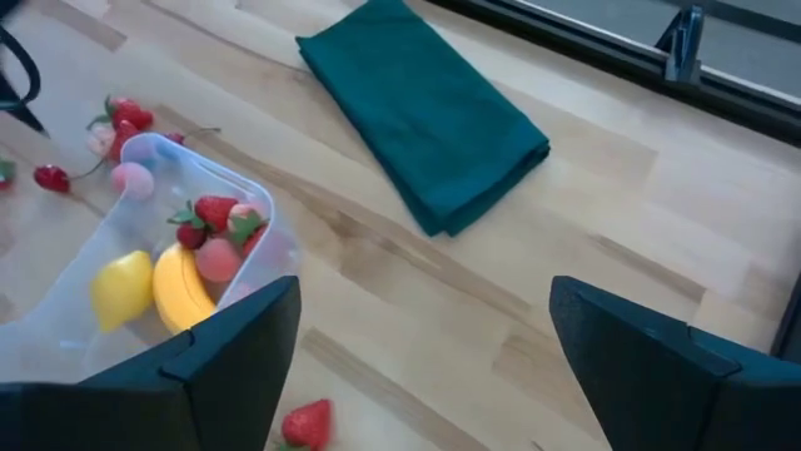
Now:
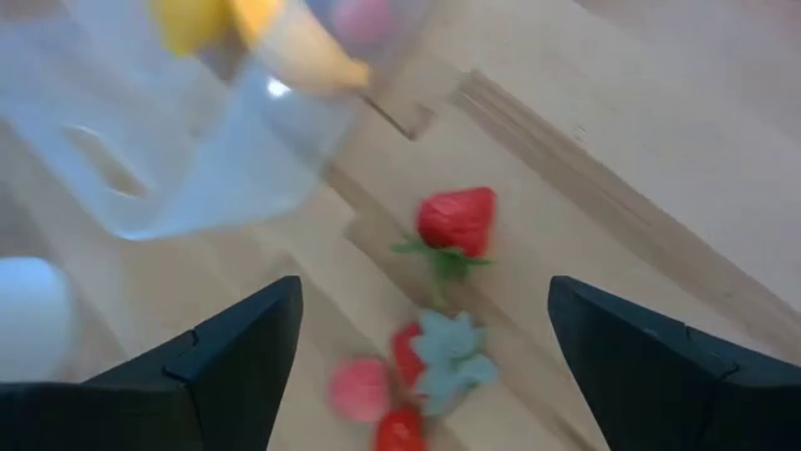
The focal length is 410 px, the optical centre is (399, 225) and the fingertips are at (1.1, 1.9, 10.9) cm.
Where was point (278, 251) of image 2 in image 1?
out of view
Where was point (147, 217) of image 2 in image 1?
out of view
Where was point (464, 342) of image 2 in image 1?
out of view
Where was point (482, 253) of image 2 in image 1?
[324, 446]
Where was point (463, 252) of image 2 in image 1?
[311, 448]
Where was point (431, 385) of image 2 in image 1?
out of view
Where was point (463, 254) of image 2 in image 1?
[311, 449]
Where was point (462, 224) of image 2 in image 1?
[309, 430]
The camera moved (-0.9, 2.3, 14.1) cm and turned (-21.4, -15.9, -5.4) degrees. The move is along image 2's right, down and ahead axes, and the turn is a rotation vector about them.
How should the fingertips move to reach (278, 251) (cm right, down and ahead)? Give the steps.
In image 1: out of view, so can't triangulate
Depth ≈ 22.1 cm
Right of the camera = (x − centre x) × depth / focal length = (278 − 399) × 22.1 / 410 = -6.5 cm
Down from the camera = (y − centre y) × depth / focal length = (251 − 225) × 22.1 / 410 = 1.4 cm
Offset = (right, down, depth) − fingertips = (-6.5, 1.4, 22.1) − (1.1, 1.9, 10.9) = (-7.6, -0.5, 11.2) cm
Between the fingers? no
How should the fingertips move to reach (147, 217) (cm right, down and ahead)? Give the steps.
In image 1: out of view, so can't triangulate
Depth ≈ 16.4 cm
Right of the camera = (x − centre x) × depth / focal length = (147 − 399) × 16.4 / 410 = -10.1 cm
Down from the camera = (y − centre y) × depth / focal length = (217 − 225) × 16.4 / 410 = -0.3 cm
Offset = (right, down, depth) − fingertips = (-10.1, -0.3, 16.4) − (1.1, 1.9, 10.9) = (-11.2, -2.2, 5.5) cm
Between the fingers? no
